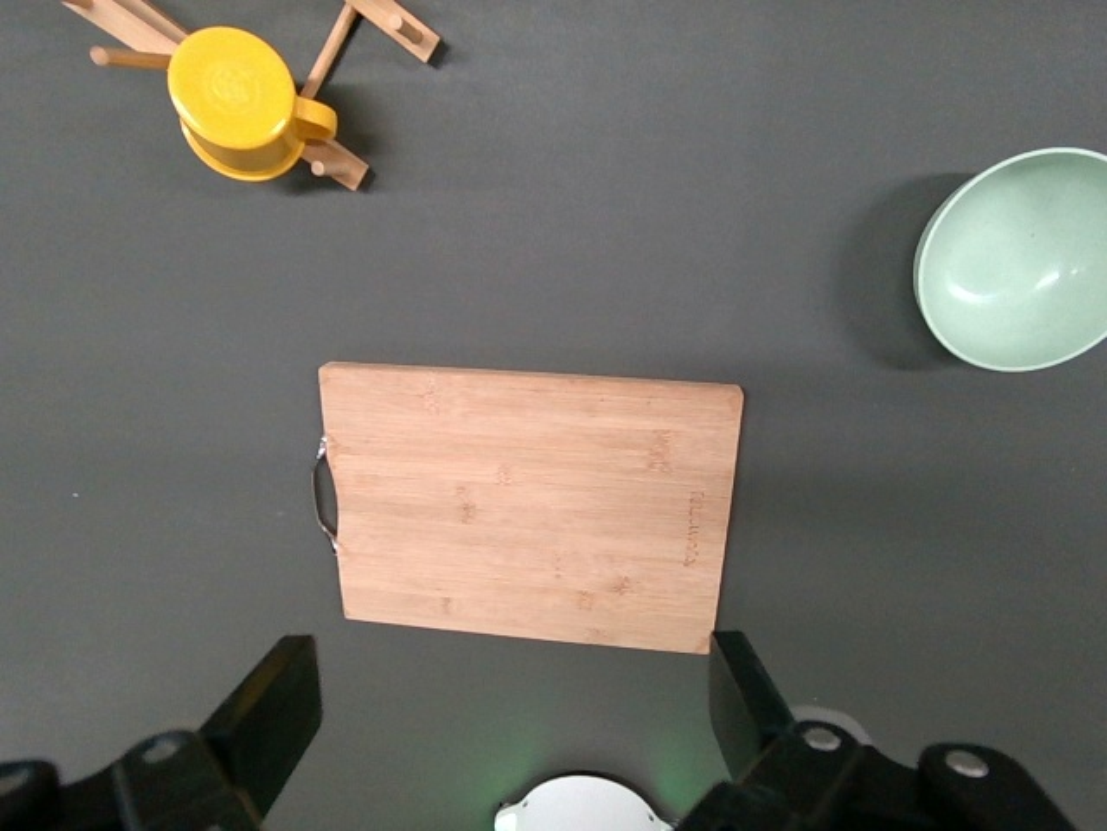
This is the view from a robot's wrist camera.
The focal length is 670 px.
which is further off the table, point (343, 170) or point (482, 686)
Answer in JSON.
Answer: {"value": "point (343, 170)"}
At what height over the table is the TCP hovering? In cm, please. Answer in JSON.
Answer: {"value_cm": 36.7}
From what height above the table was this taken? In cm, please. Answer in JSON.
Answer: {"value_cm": 50.0}
